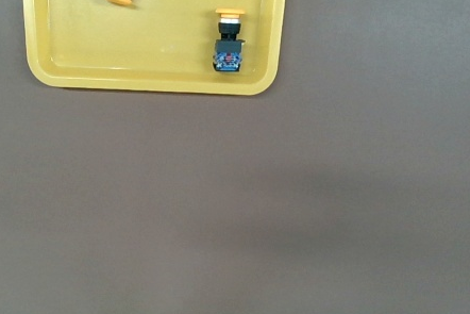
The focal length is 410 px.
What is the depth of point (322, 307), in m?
0.699
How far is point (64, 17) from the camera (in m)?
0.552
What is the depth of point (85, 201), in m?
0.634
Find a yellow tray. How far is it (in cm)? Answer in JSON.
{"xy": [87, 42], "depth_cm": 56.3}
